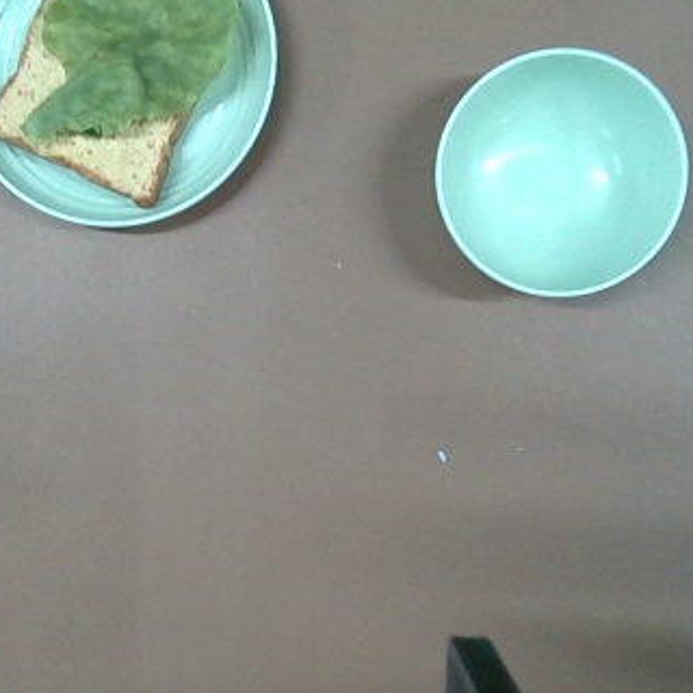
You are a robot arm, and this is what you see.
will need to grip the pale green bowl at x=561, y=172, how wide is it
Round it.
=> 14 centimetres
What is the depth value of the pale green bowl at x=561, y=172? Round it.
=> 50 centimetres
